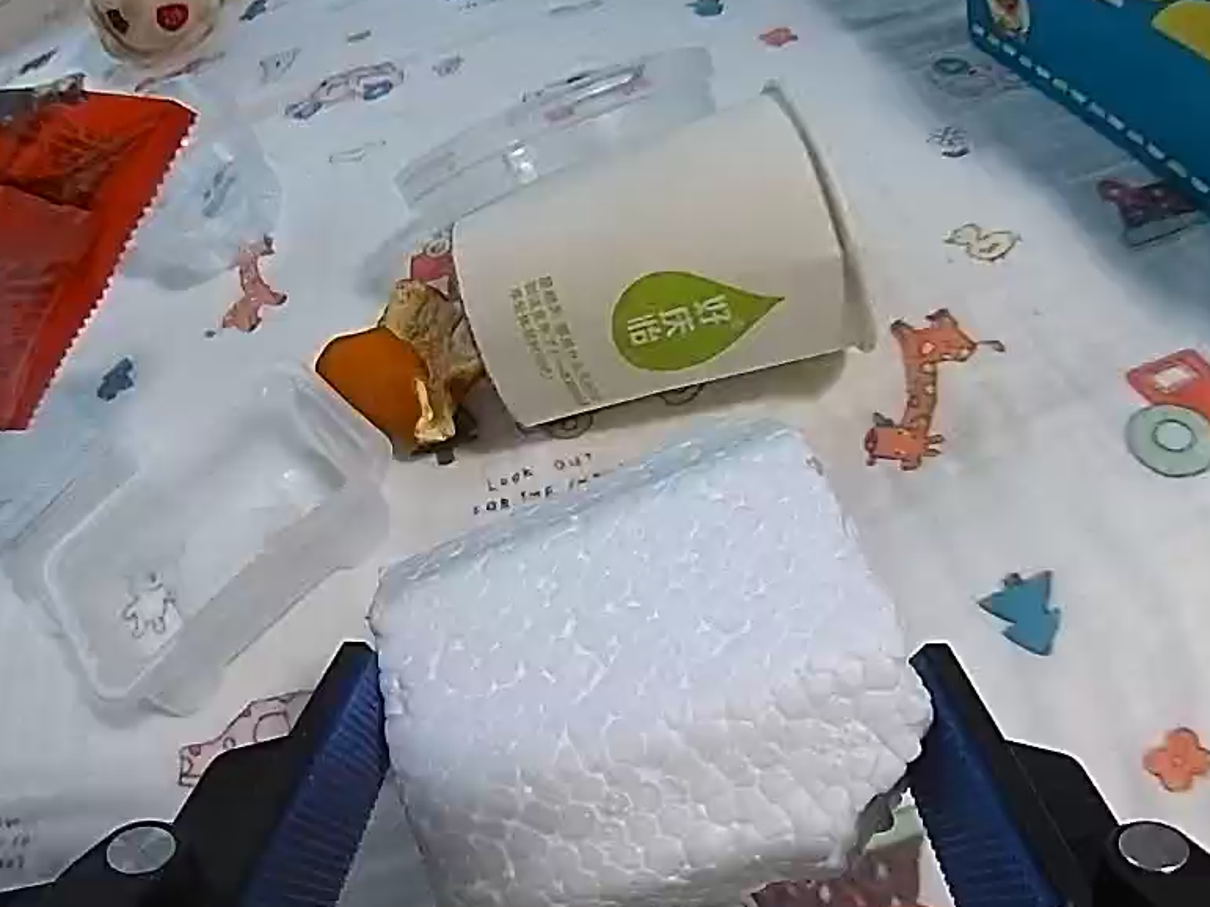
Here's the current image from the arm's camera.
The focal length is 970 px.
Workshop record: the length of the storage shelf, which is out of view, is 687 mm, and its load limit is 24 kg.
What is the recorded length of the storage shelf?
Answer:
The recorded length of the storage shelf is 687 mm.
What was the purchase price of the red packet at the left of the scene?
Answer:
The price of the red packet cannot be determined from the photo.
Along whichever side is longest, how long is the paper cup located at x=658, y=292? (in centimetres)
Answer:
7.9 centimeters
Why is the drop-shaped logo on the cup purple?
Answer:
The drop-shaped logo on the cup is green, not purple.
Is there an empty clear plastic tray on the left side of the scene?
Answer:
Yes, an empty clear plastic tray is on the left side of the scene.
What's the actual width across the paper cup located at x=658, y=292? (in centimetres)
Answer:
5.2 centimeters
